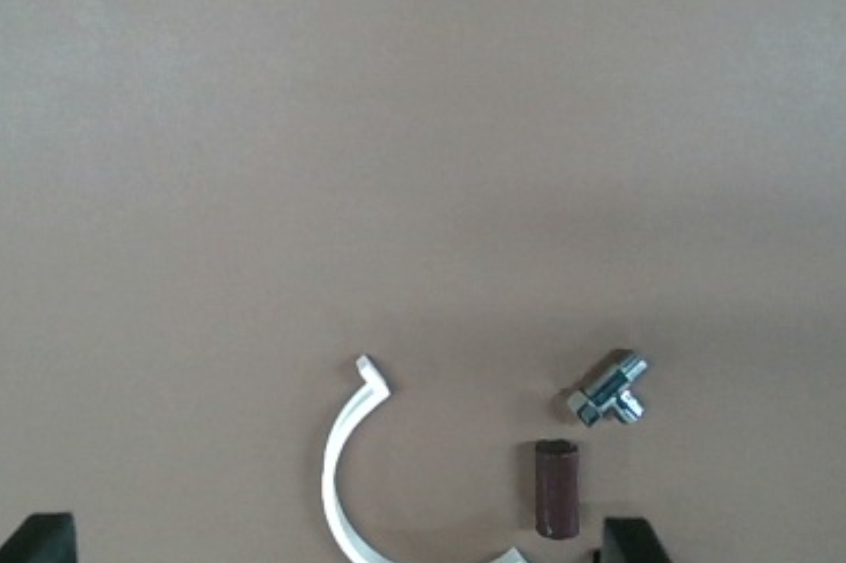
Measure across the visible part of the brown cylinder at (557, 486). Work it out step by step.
True size ≈ 6.6 cm
Opposite edges: (557, 440), (557, 538)
Apparent size = 538 − 440 = 98 px
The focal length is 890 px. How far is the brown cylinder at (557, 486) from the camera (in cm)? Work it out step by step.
Depth = focal length × true size ÷ apparent size = 890 × 6.6 ÷ 98 = 59.9 cm
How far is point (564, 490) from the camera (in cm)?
59.6
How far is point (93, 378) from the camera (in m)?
0.60
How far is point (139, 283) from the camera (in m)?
0.59
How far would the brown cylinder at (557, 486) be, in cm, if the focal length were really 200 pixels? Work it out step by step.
Depth = focal length × true size ÷ apparent size = 200 × 6.6 ÷ 98 = 13.5 cm
